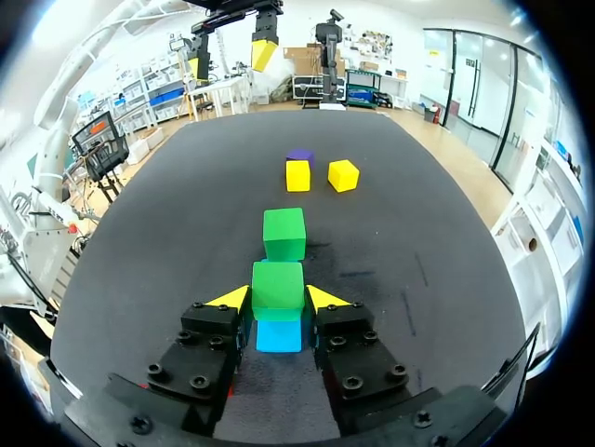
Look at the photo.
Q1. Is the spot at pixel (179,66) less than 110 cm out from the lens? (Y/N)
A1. N

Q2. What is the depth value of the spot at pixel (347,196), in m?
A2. The depth is 0.249 m.

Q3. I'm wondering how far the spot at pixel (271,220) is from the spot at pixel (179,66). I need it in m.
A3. They're about 4.395 m apart.

